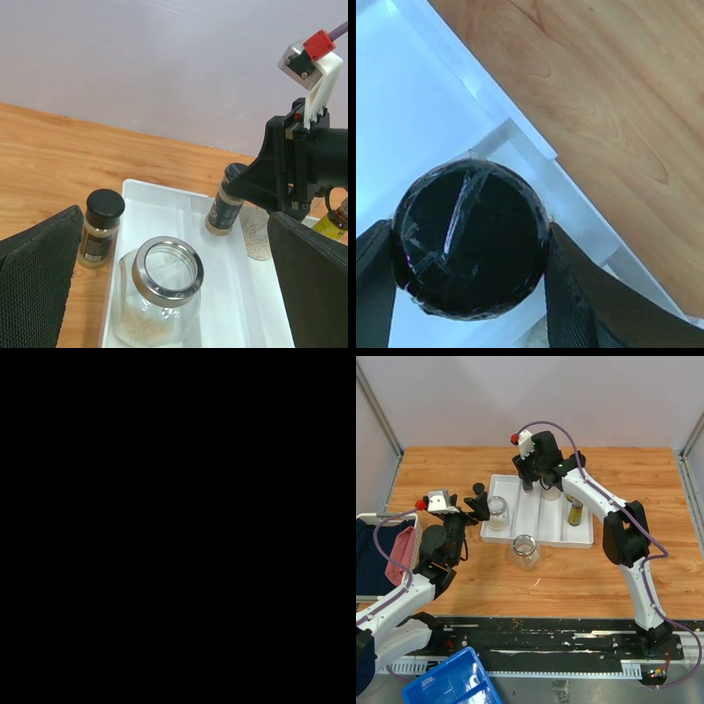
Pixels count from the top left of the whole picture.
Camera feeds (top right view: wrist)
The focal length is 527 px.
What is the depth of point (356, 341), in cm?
10.1
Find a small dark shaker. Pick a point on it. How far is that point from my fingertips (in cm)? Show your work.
Where the fingertips would meet: at (468, 234), depth ≈ 14.9 cm
Small dark shaker: at (471, 218), depth ≈ 13.3 cm
Forward = object depth - fingertip depth = 13.3 - 14.9 = -1.6 cm
Right of the fingertips ≈ 0.1 cm
Down from the fingertips ≈ -0.6 cm
Total distance = √(forward² + right² + down²) = √((-1.6)² + 0.1² + (-0.6)²) = 1.7 cm
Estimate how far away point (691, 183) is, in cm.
29.2
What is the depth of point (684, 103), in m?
0.297
